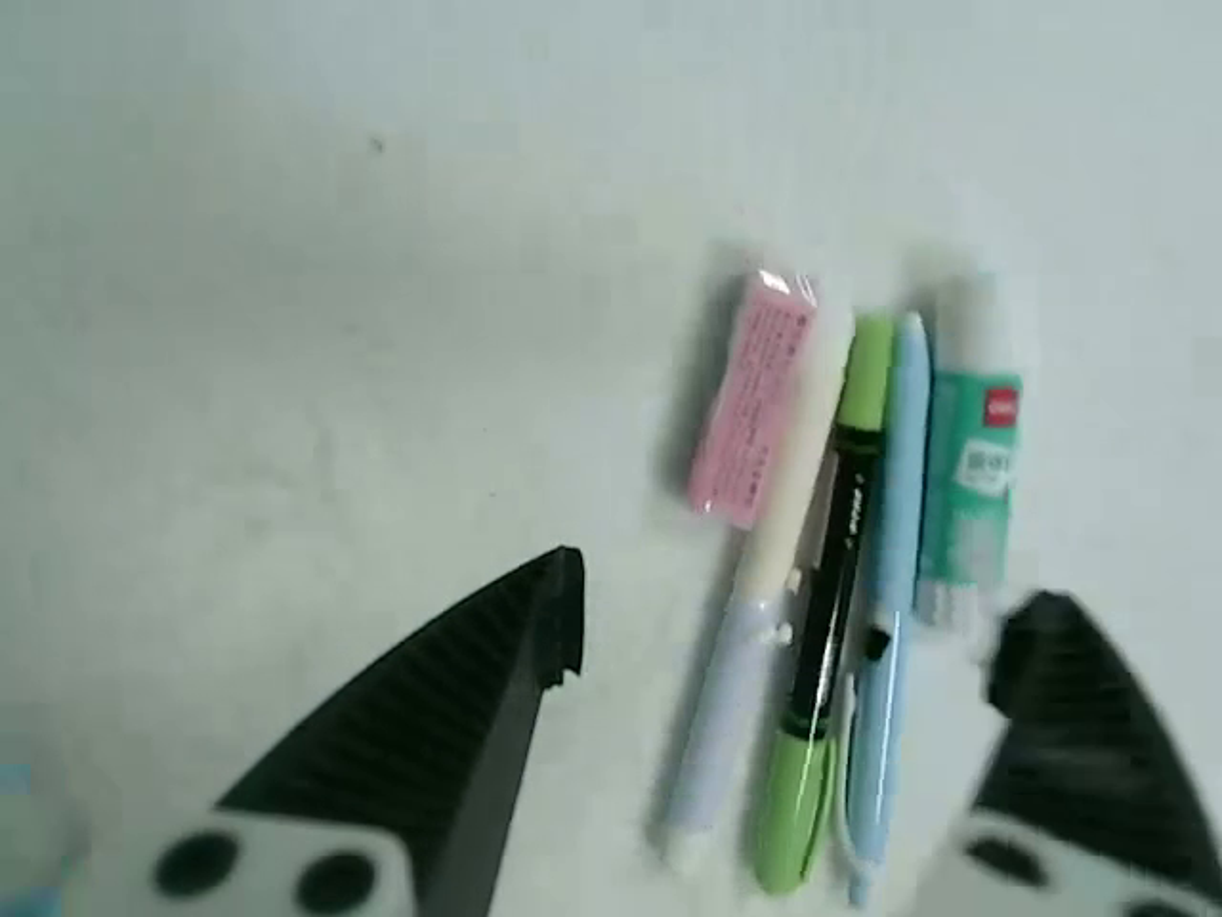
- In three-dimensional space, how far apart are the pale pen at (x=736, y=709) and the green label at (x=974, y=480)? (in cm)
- Straight line: 8.5 cm.
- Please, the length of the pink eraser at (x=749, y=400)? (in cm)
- It's 6.1 cm long.
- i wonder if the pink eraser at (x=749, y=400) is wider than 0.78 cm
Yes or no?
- Yes.
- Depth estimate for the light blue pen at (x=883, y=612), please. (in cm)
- It's roughly 22.5 cm from the lens.
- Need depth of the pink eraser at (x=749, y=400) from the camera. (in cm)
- Looks like 21.7 cm.
